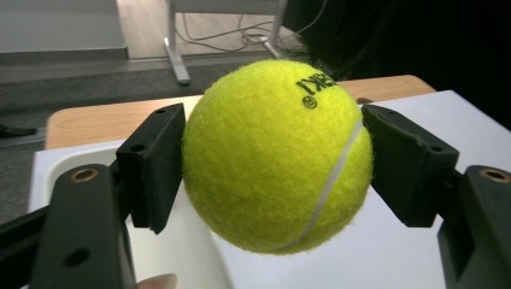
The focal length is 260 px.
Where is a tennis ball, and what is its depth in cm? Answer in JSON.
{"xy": [277, 151], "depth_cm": 7.6}
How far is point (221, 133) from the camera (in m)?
0.082
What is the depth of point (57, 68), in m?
1.430
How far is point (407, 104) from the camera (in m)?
0.542
